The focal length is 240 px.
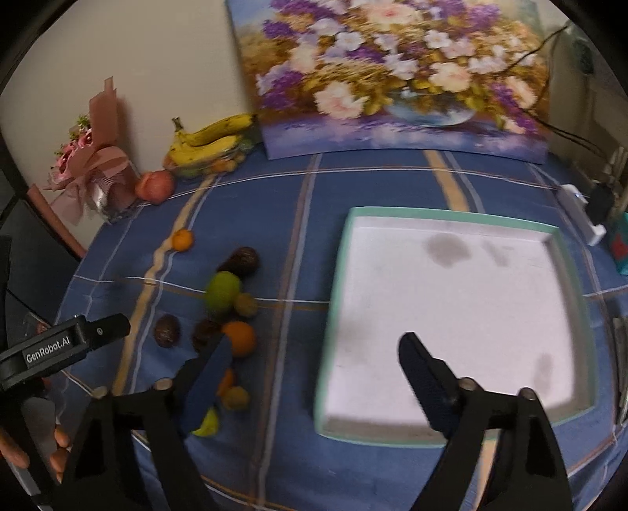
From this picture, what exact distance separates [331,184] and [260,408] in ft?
0.971

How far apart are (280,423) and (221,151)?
441mm

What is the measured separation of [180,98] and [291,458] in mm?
655

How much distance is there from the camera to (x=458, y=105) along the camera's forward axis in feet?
0.916

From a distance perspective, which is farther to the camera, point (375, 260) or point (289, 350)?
point (375, 260)

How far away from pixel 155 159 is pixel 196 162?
0.245 m

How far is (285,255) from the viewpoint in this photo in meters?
0.277

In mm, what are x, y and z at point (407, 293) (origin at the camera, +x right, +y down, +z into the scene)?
(91, 22, 219)

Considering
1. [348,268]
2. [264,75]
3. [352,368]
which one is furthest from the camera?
[264,75]

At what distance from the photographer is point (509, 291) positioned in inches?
7.52

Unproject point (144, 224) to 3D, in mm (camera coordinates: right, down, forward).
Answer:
(-352, -95, 407)

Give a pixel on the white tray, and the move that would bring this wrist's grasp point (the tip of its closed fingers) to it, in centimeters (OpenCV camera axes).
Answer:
(451, 219), offset (15.6, -9.4, 10.7)

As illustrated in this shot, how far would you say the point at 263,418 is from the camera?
0.181 metres

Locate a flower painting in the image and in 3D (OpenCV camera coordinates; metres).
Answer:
[392, 78], at (0.127, -0.305, 0.279)

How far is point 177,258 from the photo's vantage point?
31.7cm

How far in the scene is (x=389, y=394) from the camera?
172 mm

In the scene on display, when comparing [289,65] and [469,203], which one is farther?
[289,65]

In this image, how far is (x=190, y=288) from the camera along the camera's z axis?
28.0cm

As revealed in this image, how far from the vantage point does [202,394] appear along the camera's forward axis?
0.235ft
